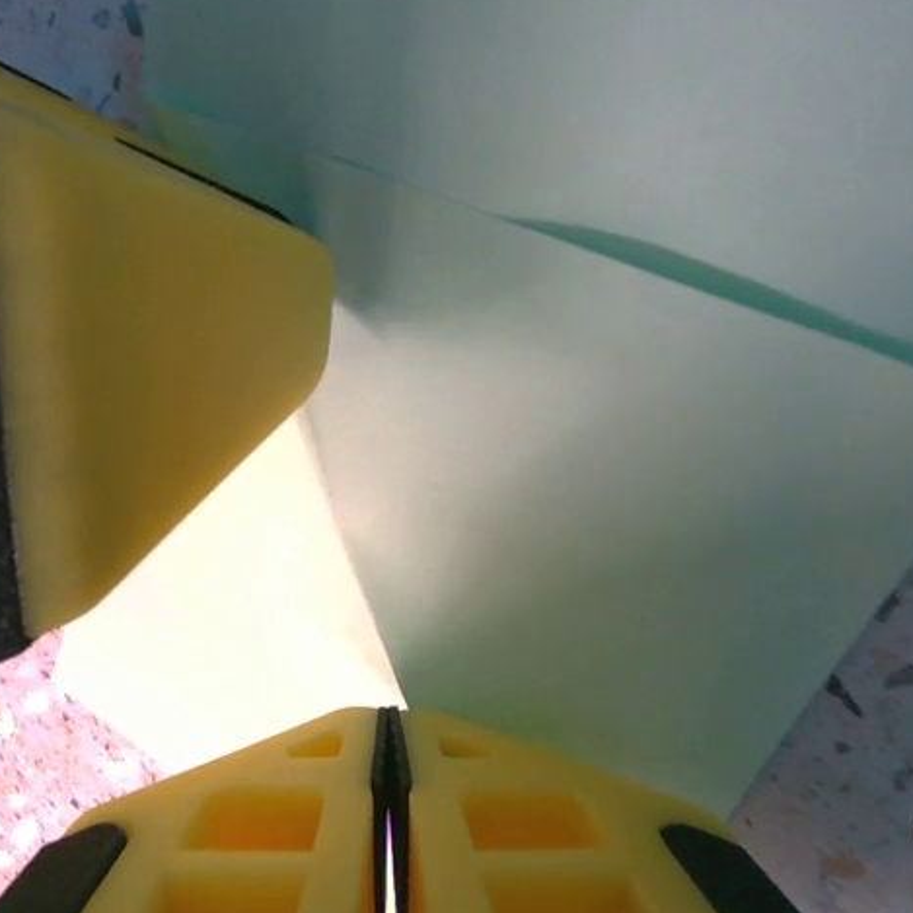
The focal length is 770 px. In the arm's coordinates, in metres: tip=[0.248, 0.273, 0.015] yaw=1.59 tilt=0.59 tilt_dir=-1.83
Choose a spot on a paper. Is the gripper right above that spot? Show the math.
Paper: pixel (793, 143)
Going straight down, the gripper lands at: (426, 706)
Gap right in the image: about 0.034 m
Gap up in the image: about 0.066 m
Image right, in the arm's axes = (cos(yaw), sin(yaw)) = (cos(1.59), sin(1.59)) = (-0.019, 1.000)
Image up, in the arm's axes = (-sin(yaw), cos(yaw)) = (-1.000, -0.019)
Move = gap right * image right + gap up * image up = 0.034 * (-0.019, 1.000) + 0.066 * (-1.000, -0.019) = (-0.067, 0.033) m
New position = tip + move = (0.248, 0.273) + (-0.067, 0.033) = (0.181, 0.306) m
Length of the move = sqrt((-0.067)^2 + 0.033^2) = 0.075 m
Lined up (within 0.02 m)? 0.075 >= 0.02, so no
